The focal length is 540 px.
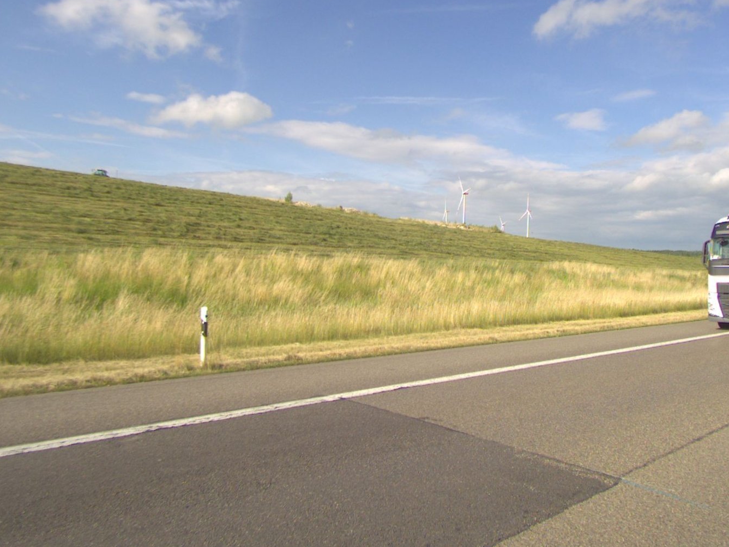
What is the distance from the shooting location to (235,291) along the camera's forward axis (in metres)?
21.0

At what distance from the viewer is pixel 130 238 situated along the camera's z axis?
32337 mm

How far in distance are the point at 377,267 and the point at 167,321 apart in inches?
809

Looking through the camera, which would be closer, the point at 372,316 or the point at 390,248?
the point at 372,316

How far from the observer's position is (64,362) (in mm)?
10238

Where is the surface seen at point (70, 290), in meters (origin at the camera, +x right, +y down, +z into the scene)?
(-9.20, 0.52, 17.51)

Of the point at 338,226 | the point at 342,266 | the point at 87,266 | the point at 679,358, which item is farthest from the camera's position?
the point at 338,226

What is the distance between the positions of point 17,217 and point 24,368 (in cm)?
2763

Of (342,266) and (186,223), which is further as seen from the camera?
(186,223)

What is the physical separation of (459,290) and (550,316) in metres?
5.65

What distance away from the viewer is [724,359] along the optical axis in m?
9.78

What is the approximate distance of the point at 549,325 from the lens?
17.7m

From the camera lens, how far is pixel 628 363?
942 centimetres

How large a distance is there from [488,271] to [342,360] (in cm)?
2710

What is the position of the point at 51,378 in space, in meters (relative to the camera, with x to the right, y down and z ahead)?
(-4.49, 1.45, 8.02)

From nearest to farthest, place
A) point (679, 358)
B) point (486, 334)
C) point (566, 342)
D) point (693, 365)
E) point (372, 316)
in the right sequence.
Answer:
point (693, 365) < point (679, 358) < point (566, 342) < point (486, 334) < point (372, 316)

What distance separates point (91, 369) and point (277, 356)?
3.19m

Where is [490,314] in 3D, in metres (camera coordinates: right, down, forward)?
(4.38, 1.37, 18.52)

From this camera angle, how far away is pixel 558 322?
1920 centimetres

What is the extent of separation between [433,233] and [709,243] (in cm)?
5651

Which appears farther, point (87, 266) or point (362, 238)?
point (362, 238)

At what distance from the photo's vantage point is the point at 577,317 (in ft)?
69.0

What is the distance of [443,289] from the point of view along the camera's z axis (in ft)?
81.3
